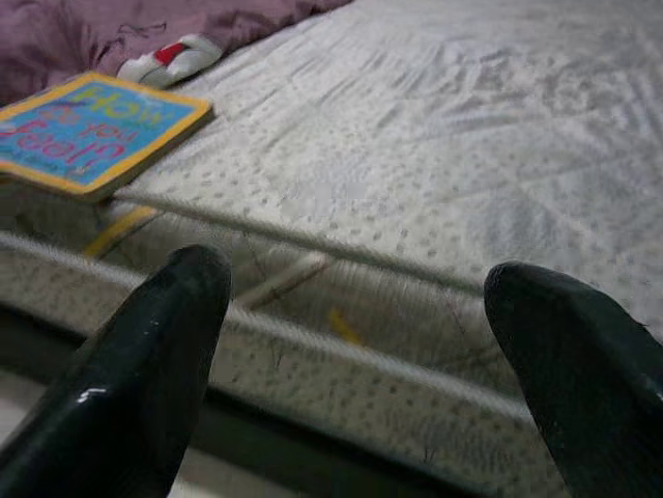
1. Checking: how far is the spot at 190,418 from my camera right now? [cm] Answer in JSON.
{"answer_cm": 7.8}
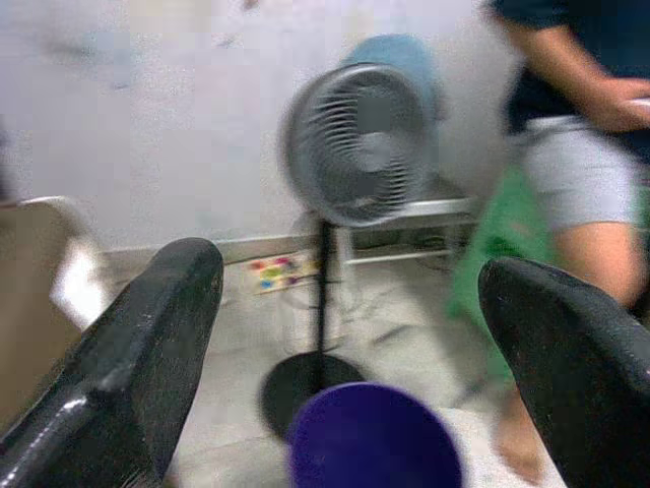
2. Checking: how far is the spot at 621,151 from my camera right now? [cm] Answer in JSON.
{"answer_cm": 83.8}
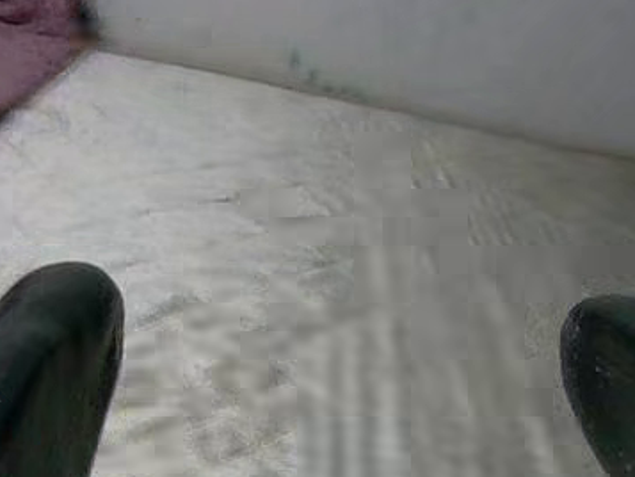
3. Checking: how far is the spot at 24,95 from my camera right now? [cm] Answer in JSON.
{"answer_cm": 108.5}
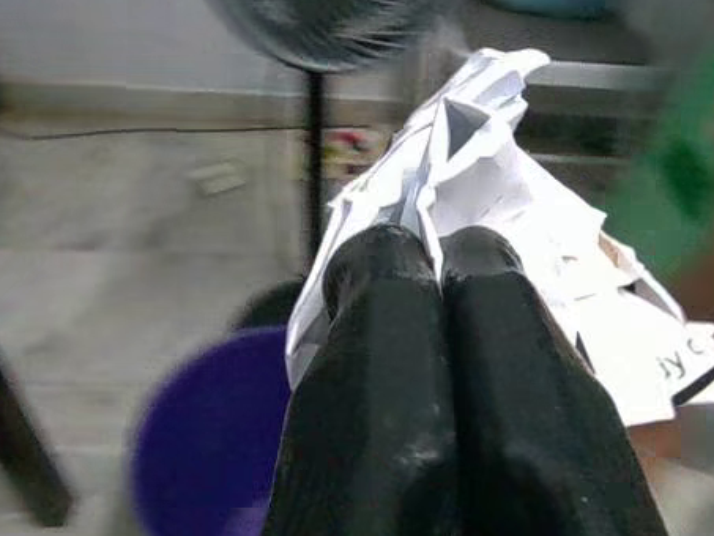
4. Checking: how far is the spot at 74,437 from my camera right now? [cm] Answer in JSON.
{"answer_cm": 91.8}
